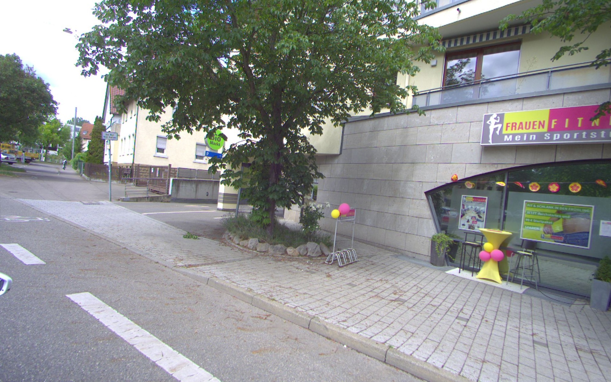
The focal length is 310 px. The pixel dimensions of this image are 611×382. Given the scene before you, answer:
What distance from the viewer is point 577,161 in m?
6.76

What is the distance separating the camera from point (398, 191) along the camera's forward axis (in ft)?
31.8

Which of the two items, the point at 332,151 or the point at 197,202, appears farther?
the point at 197,202

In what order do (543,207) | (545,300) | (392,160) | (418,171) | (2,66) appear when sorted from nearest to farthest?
(545,300), (543,207), (418,171), (392,160), (2,66)

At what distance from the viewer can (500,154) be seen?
25.1 ft

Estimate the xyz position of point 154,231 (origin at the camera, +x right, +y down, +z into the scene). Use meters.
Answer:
(-4.27, 0.87, 8.81)

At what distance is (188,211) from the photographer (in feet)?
45.7

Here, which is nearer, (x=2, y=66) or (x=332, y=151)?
(x=332, y=151)

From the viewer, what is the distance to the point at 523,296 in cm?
630

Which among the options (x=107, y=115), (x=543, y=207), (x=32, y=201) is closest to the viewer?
(x=543, y=207)

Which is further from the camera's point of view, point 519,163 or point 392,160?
point 392,160

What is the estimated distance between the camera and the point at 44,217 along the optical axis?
28.9 feet

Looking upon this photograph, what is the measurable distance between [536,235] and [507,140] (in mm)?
2215

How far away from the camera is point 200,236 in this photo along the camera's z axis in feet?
30.1

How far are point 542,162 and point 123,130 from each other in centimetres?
3446

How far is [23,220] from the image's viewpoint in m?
7.88

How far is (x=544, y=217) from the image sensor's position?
23.5 ft

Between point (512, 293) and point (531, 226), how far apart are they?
1.83 metres

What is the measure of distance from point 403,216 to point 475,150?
2627 millimetres

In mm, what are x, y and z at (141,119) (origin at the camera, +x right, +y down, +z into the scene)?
(-13299, -6163, 25281)

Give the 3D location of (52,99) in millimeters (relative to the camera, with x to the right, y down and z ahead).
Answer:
(-17166, -6472, 21160)

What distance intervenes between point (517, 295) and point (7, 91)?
26.3 metres

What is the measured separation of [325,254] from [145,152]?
2297cm
